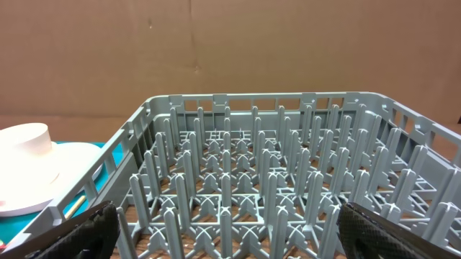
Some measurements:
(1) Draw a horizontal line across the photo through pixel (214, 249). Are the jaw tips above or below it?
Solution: above
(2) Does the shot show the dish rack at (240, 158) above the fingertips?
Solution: yes
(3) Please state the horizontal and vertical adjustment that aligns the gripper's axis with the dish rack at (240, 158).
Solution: 0.8 in to the right, then 5.8 in down
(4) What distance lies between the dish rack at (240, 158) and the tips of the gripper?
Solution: roughly 12.4 in
